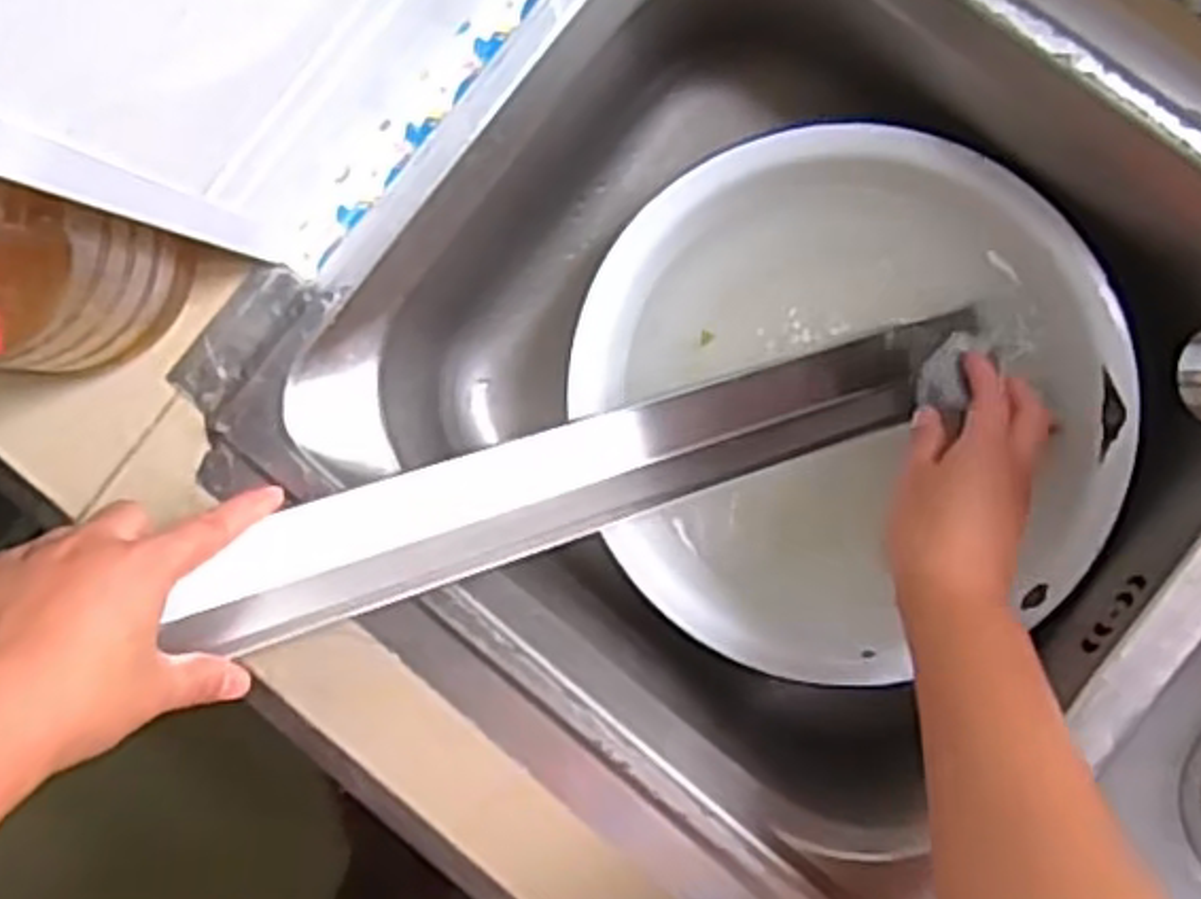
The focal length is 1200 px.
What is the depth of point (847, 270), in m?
0.63
